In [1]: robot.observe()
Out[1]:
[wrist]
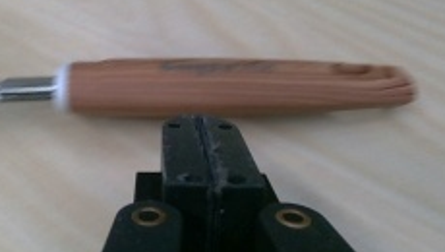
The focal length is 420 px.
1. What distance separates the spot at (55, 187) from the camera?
5.6 inches
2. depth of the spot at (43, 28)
6.7 inches
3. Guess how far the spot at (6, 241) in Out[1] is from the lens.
5.2 inches
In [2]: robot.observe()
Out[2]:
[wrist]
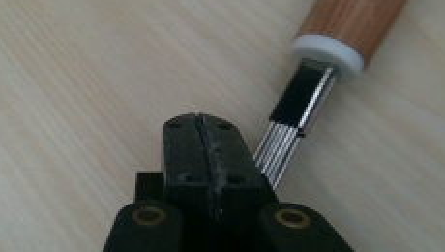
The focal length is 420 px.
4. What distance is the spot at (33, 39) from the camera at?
5.2 inches
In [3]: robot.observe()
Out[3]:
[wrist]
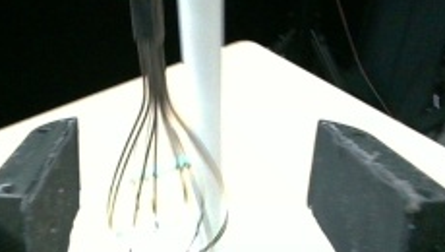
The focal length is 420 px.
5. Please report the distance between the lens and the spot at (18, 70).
41.9 inches
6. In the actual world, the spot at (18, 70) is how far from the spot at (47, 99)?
5.0 inches
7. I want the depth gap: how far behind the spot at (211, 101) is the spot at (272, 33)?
56.9 inches
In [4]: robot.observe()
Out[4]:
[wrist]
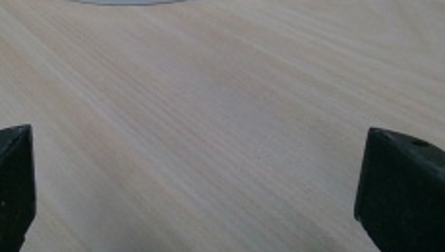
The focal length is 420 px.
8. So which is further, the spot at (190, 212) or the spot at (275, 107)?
The spot at (275, 107)
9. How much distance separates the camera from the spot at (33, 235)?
4.8 inches
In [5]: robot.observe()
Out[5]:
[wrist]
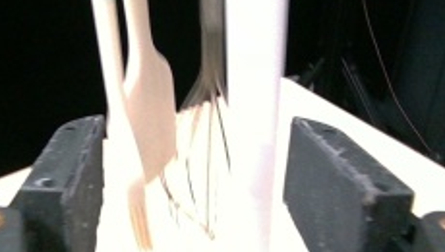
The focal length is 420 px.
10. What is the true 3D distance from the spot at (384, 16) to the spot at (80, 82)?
39.1 inches
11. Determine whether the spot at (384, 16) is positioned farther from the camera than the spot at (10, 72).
Yes
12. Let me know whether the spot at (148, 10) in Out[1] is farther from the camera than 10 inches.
No
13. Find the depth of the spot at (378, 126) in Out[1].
6.3 inches
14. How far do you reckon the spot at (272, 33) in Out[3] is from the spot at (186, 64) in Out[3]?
59.4 inches
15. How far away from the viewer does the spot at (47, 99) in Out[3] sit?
45.7 inches
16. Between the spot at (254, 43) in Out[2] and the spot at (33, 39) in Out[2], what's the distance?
2.9 inches
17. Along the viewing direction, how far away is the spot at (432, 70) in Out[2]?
5.5 inches
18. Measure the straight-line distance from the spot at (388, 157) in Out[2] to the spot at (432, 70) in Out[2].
1.2 inches
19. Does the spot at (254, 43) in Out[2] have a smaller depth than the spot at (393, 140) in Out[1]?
Yes
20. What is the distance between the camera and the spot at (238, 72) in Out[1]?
5.7 inches
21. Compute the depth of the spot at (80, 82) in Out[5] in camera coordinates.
43.4 inches
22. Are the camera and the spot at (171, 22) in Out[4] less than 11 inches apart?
Yes
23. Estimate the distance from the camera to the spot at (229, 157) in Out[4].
5.4 inches
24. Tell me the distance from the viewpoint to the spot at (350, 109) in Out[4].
5.8 inches
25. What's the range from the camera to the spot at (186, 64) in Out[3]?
7.9 inches
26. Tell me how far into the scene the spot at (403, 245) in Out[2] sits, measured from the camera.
5.0 inches
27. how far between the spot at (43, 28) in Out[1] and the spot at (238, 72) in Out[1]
3.5 inches
